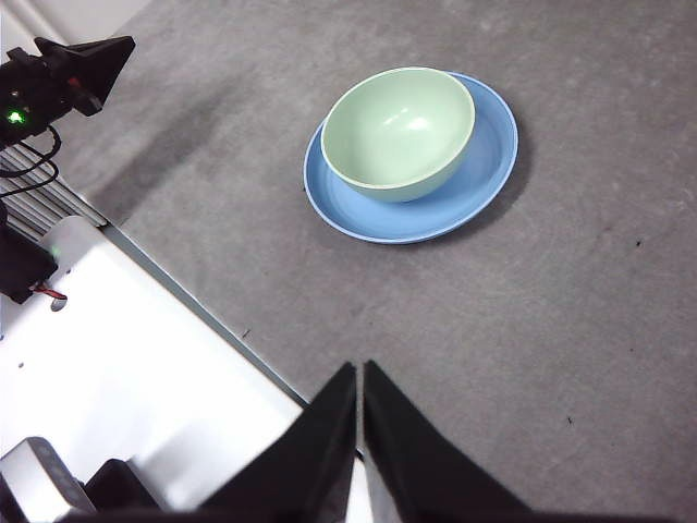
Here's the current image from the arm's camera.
(1) Estimate depth: the surface at 263,235. (in cm) Just the number.
Solution: 48.5
(2) please estimate depth for the green bowl at 399,132
(in cm) Just the number.
Solution: 48.0
(3) In three-dimensional space, how far apart are the surface at 155,411 and the surface at 344,106, in cm? Just the number.
Solution: 32.1
(4) So how far is the green bowl at 399,132 from the blue plate at 487,169, in cm? Just the number.
Solution: 9.6
(5) Where along the depth axis is the blue plate at 487,169, counting from the camera, in cm? Just the number.
Solution: 44.1
